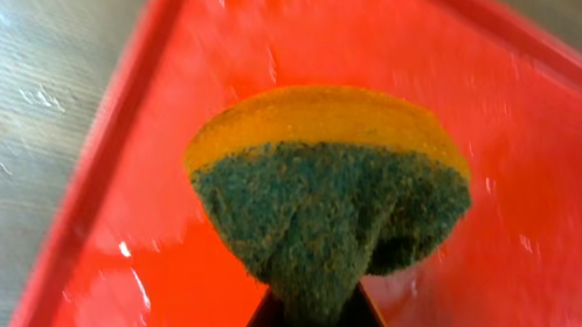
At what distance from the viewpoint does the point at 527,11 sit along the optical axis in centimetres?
26.0

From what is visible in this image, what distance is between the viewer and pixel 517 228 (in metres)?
0.259

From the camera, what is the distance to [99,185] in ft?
0.613

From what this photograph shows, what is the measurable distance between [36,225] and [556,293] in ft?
1.097

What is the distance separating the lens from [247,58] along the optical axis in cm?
20.5

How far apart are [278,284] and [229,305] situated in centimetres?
14.5

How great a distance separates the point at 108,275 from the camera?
0.190 meters

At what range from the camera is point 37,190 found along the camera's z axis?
0.595ft

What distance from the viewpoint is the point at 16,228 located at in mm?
180

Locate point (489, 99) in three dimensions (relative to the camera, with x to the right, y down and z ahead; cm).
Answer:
(13.6, -4.4, 24.9)

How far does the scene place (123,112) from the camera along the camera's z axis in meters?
0.188

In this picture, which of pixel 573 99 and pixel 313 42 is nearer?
pixel 313 42

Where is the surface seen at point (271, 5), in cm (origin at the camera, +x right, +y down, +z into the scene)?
(-1.0, -8.8, 20.7)

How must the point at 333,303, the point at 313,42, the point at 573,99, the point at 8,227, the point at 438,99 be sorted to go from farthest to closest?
the point at 573,99
the point at 438,99
the point at 313,42
the point at 8,227
the point at 333,303

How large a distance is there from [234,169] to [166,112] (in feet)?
0.437

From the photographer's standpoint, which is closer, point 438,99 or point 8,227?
point 8,227

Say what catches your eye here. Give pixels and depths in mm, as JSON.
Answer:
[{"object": "sponge", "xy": [330, 204], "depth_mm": 71}]

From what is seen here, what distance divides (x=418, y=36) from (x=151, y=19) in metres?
0.157
